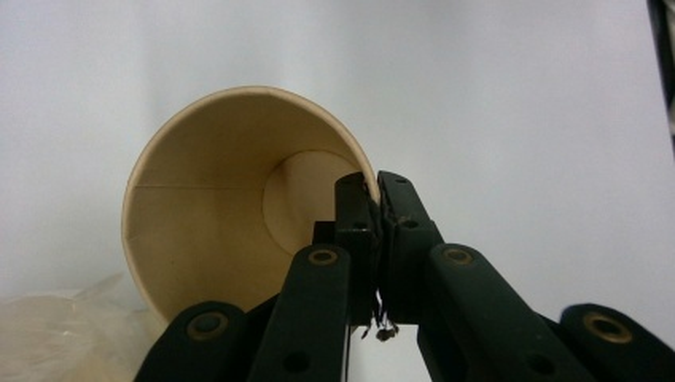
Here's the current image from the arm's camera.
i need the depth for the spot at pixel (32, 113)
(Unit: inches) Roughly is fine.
Depth: 8 inches.

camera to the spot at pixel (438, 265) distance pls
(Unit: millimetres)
The depth is 71 millimetres.

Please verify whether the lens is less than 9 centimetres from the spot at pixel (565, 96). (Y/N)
N

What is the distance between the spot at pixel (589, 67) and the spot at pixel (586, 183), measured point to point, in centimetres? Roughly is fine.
6 centimetres

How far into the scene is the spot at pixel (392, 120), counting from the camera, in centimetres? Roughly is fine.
I'd estimate 18 centimetres.

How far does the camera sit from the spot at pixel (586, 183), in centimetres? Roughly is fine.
It's 17 centimetres away.

